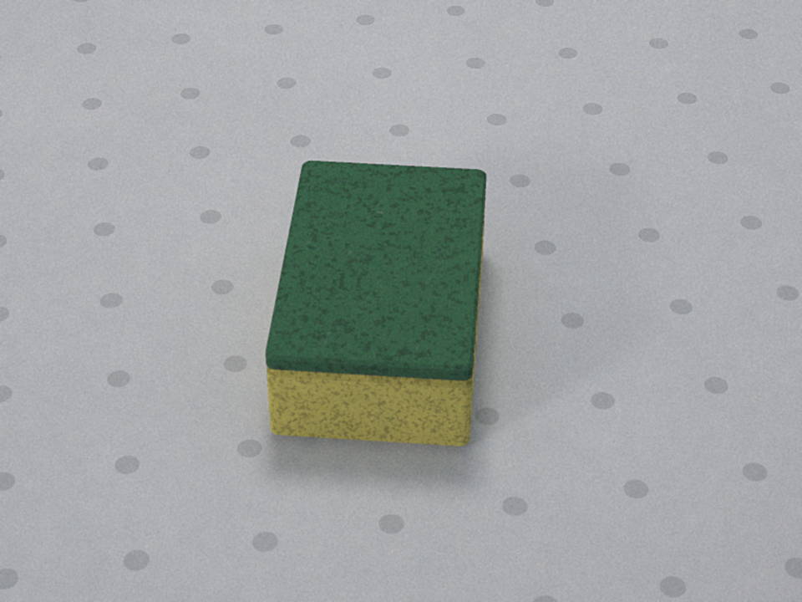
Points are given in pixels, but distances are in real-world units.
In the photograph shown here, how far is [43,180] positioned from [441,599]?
0.228m

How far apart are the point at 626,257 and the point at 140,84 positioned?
0.651 ft

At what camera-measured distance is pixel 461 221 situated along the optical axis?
1.789ft

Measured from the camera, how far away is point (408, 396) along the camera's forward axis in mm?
508

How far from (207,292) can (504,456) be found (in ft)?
0.388

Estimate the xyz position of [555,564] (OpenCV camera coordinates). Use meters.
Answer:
(0.043, 0.074, 0.490)

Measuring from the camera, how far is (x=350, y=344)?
0.505 metres

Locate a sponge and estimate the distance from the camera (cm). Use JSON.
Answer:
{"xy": [378, 304], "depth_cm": 51.7}

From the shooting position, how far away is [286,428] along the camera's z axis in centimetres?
52.1

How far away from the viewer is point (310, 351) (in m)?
0.503

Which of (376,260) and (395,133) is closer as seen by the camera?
(376,260)

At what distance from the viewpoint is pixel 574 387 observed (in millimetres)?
541

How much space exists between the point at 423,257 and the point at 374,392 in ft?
0.163

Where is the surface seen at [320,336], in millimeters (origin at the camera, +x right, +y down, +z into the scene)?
(-23, 10, 507)

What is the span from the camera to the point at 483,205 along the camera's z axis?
55.2 cm

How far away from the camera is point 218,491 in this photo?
510 mm

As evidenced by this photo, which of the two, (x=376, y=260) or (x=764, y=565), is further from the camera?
(x=376, y=260)

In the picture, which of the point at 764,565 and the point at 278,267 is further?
the point at 278,267
